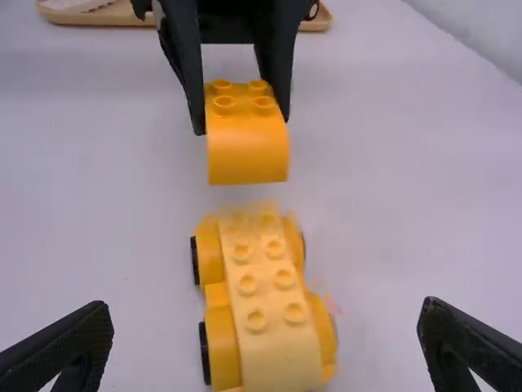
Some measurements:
Verify: TCP axis passes within 50mm of the yellow-orange block near x=249, y=150. Write 1 for yes and 0 for no.
Answer:
1
How far does the hand need to go straight ahead to be even with the yellow-orange block near x=249, y=150?
Answer:
around 46mm
